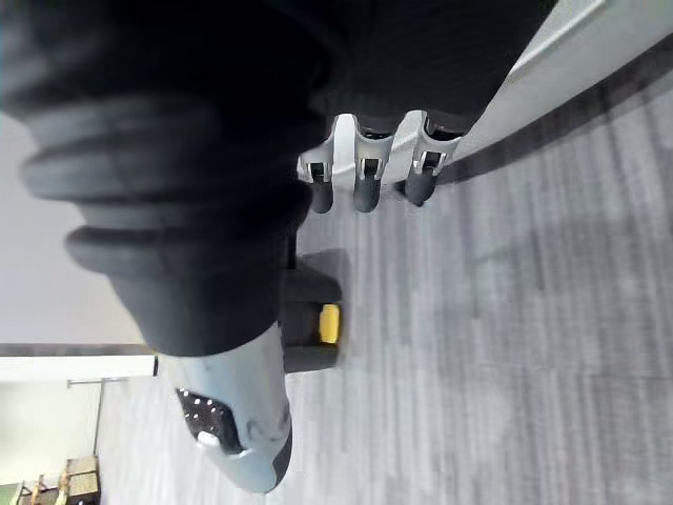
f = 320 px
* **pixel (x=591, y=222) rearward offset from pixel (x=526, y=64):** 0.225 m
* **further back: pixel (x=367, y=251) or pixel (x=552, y=472):** Pixel (x=367, y=251)
* **foreground pick, pixel (x=509, y=248) vs pixel (x=594, y=340):** Pixel (x=594, y=340)
* **pixel (x=549, y=85) observed depth:** 0.361 m
